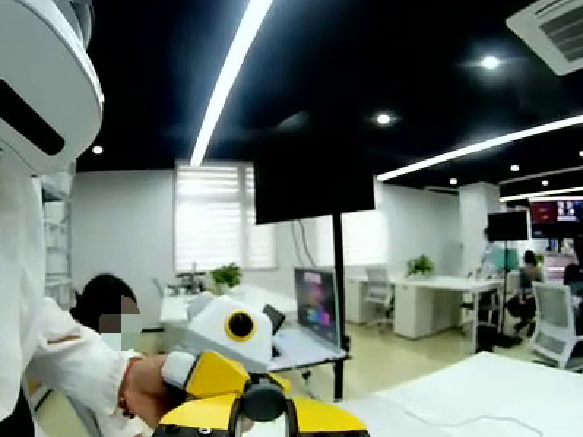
> please estimate depth for the spot at pixel [60, 347]
[centimeters] Round it. Spell it out.
twenty-five centimetres
> How do the spot at pixel [178, 310] and the spot at pixel [136, 195] compare, which is closer to the camera?
the spot at pixel [178, 310]
> Tell me the distance from the camera to the spot at pixel [444, 423]. [centimeters] Round it. Spell it out.
fifty-five centimetres
> Need depth of the spot at pixel [139, 199] from the camera. [centimeters] Round it. Spell it out.
four hundred sixteen centimetres
> Quick check: how far is the spot at pixel [60, 347] from the spot at pixel [385, 326]? [centimeters] Round it. Spell it out.
four hundred fifty-eight centimetres
> Kindly provide the distance between the spot at pixel [73, 414] and the spot at pixel [178, 310]. [centimeters] Round it. Spell it out.
one hundred fourteen centimetres
> Report the depth value at the spot at pixel [73, 414]. [centimeters] Round it. Spell it out.
one hundred forty centimetres
